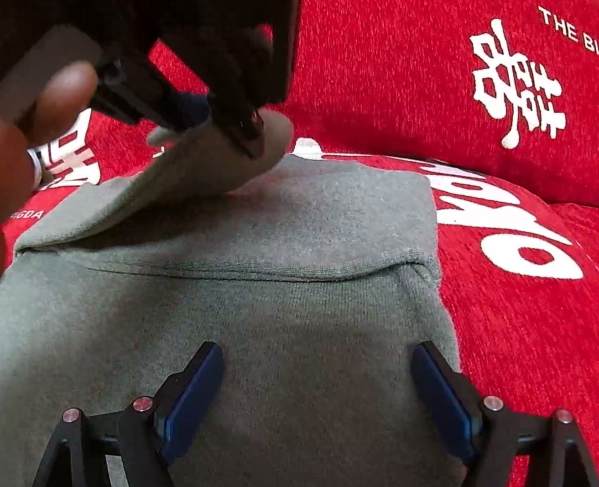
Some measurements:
| camera-nearest of the point at (x=382, y=89) and the point at (x=221, y=266) | point at (x=221, y=266) |
| grey garment position in the image | (x=301, y=326) |
| excess range of the point at (x=148, y=131) relative to the point at (x=220, y=420) (m) | 0.305 |
